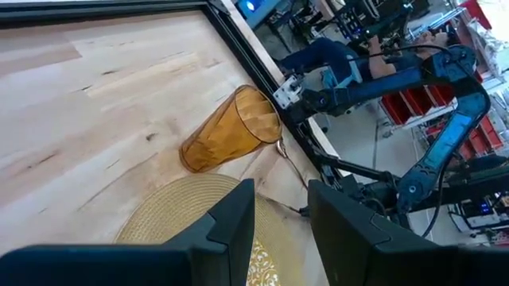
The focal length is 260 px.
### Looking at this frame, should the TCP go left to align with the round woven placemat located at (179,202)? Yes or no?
yes

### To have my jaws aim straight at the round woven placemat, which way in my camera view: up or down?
down

